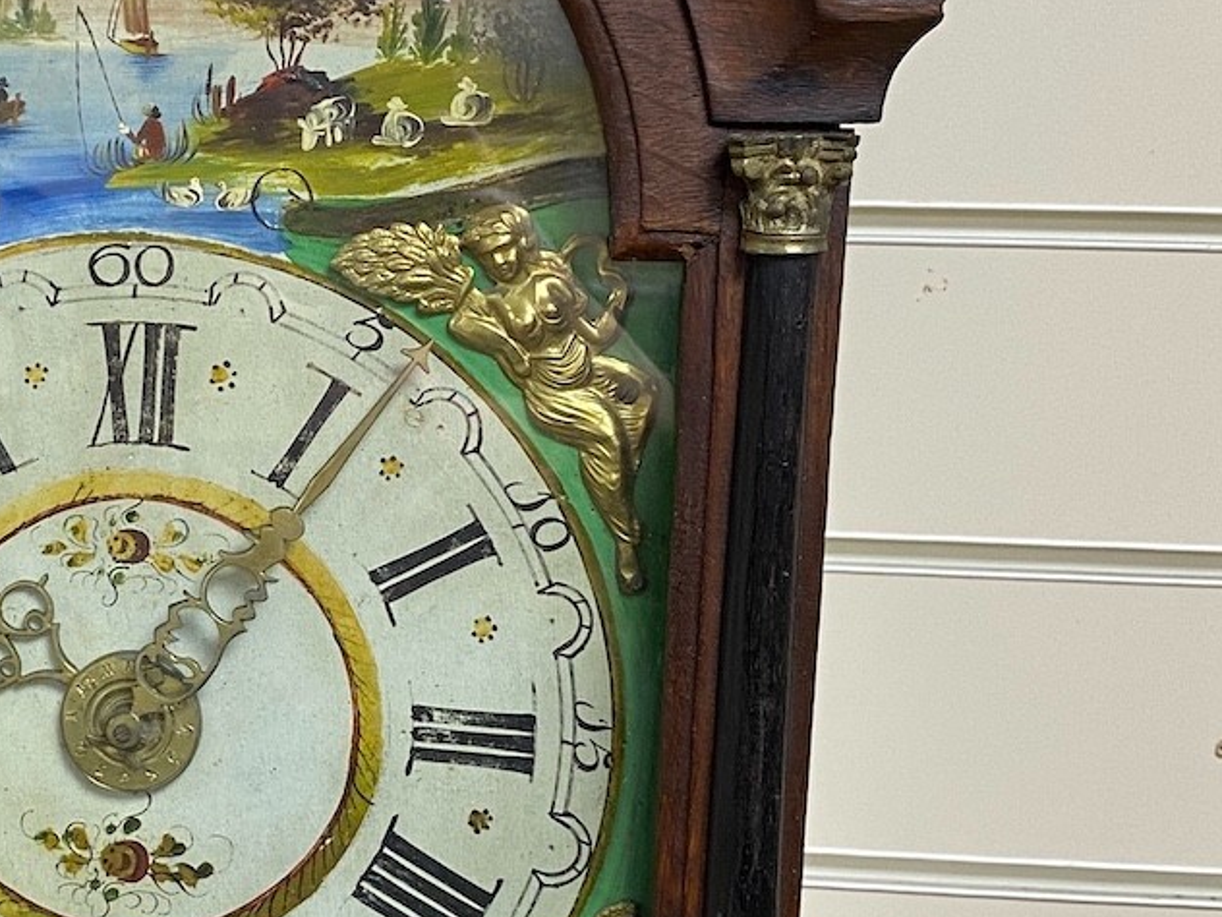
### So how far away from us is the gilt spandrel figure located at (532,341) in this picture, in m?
The depth is 0.747 m.

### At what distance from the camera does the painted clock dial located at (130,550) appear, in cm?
77.0 cm or so.

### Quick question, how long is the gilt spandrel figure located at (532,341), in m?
Around 0.107 m, longest side.

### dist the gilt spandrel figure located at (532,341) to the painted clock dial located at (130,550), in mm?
They're about 121 mm apart.

